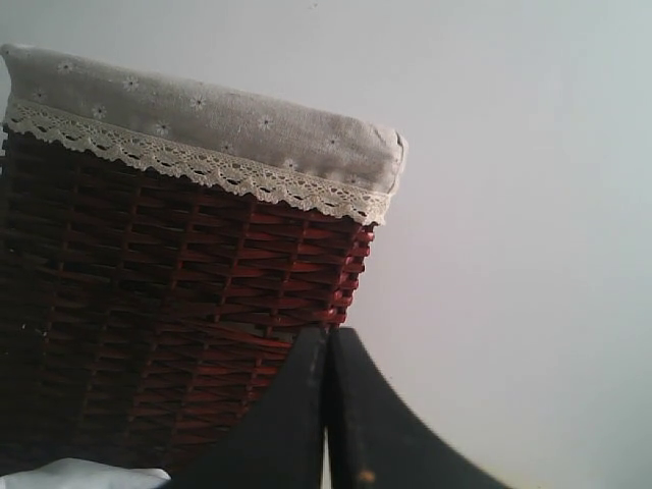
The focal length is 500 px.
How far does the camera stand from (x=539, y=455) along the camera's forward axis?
70.7 cm

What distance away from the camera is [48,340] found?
40.2 centimetres

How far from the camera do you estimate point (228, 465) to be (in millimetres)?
65

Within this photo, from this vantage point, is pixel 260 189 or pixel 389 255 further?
pixel 389 255

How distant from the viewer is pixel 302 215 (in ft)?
1.225

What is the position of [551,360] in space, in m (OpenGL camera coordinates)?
(0.305, -0.181, -0.680)

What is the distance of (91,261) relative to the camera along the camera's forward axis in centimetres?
39.5

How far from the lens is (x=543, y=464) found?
709 mm

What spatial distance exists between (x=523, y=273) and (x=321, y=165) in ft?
1.349

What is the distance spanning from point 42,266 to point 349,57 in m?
0.415

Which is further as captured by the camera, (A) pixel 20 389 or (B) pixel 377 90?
(B) pixel 377 90

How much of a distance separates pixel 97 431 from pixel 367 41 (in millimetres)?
504

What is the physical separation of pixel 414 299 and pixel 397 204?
131 millimetres

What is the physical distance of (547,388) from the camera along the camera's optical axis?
687mm

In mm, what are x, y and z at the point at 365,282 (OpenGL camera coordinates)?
(55, -77, -675)

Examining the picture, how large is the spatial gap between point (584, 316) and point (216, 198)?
533 millimetres

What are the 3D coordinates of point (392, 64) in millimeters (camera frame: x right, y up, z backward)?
(84, 198, -623)

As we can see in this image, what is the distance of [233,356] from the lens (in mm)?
398

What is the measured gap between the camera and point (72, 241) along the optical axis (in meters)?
0.395

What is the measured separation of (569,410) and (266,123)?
1.962 feet
